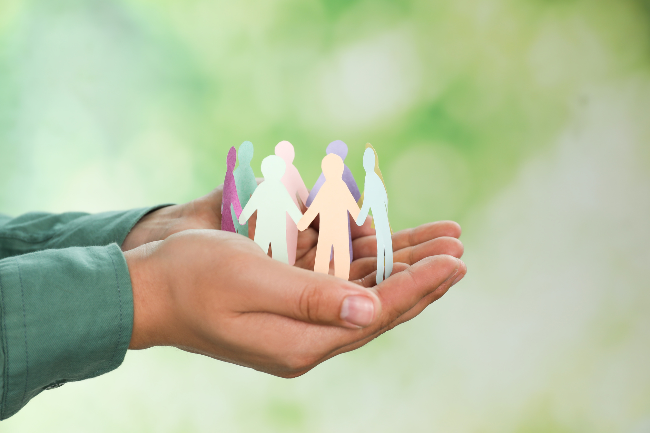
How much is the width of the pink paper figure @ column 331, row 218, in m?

About 0.030 m, judging by the image.

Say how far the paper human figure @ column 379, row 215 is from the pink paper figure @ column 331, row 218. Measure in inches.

Around 1.0 in.

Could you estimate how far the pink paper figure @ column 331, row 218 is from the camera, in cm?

33.3 cm or so.

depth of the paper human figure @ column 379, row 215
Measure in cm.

Close to 33.4 cm.

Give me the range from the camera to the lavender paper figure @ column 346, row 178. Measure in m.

Maybe 0.372 m.

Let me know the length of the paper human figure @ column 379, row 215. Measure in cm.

It comes to about 7.2 cm.

